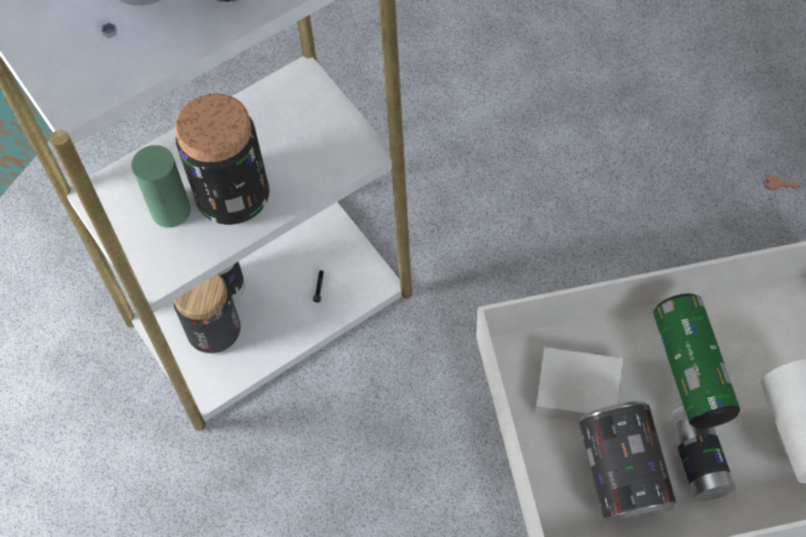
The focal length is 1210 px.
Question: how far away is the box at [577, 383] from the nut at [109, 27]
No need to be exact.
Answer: about 2 ft

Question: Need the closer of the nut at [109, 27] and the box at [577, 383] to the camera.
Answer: the nut

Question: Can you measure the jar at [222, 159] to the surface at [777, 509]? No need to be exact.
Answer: about 2 ft

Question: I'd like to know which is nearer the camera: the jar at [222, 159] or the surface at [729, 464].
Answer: the jar at [222, 159]

